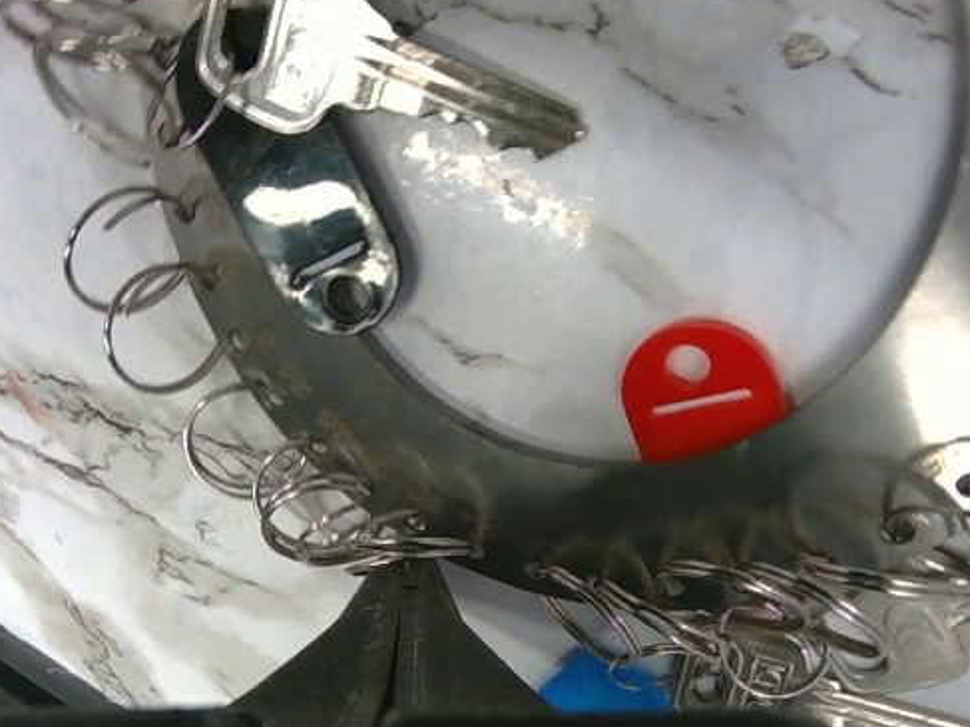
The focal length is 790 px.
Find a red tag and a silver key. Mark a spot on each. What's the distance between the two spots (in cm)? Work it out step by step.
Red tag: at (698, 387), depth ~ 11.1 cm
Silver key: at (375, 72), depth ~ 10.5 cm
Gap across the image ~ 6.2 cm
Depth gap = 11.1 - 10.5 = 0.6 cm
Total distance = sqrt(gap across the image**2 + depth gap**2) = sqrt(6.2**2 + 0.6**2) = 6.2 cm
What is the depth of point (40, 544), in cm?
20.0
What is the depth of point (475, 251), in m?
0.116
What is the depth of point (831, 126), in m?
0.091
